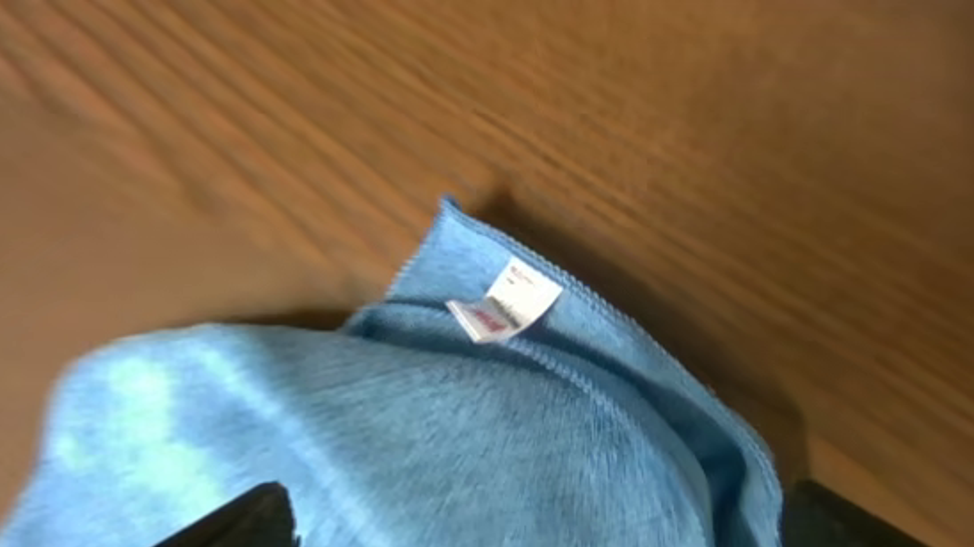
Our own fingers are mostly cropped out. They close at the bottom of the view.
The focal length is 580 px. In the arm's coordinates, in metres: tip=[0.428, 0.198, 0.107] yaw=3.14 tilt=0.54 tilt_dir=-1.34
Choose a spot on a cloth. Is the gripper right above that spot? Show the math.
Cloth: pixel (526, 478)
Spot straight below the gripper: (568, 450)
Error right in the image ~ -0.014 m
Error up in the image ~ -0.009 m
Image right, in the arm's axes = (cos(yaw), sin(yaw)) = (cos(3.14), sin(3.14)) = (-1.000, 0.002)
Image up, in the arm's axes = (-sin(yaw), cos(yaw)) = (-0.002, -1.000)
Move = error right * image right + error up * image up = -0.014 * (-1.000, 0.002) + (-0.009) * (-0.002, -1.000) = (0.014, 0.009) m
New position = tip + move = (0.428, 0.198) + (0.014, 0.009) = (0.442, 0.207) m
Length of the move = sqrt(0.014**2 + 0.009**2) = 0.017 m
Lined up (within 0.02 m)? 0.017 < 0.02, so yes
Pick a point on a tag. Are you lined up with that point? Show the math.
Tag: pixel (494, 318)
Spot straight below the gripper: (568, 450)
Error right in the image ~ -0.027 m
Error up in the image ~ 0.045 m
Image right, in the arm's axes = (cos(yaw), sin(yaw)) = (cos(3.14), sin(3.14)) = (-1.000, 0.002)
Image up, in the arm's axes = (-sin(yaw), cos(yaw)) = (-0.002, -1.000)
Move = error right * image right + error up * image up = -0.027 * (-1.000, 0.002) + 0.045 * (-0.002, -1.000) = (0.027, -0.045) m
New position = tip + move = (0.428, 0.198) + (0.027, -0.045) = (0.455, 0.153) m
Length of the move = sqrt(0.027**2 + (-0.045)**2) = 0.052 m
Lined up (within 0.02 m)? 0.052 >= 0.02, so no
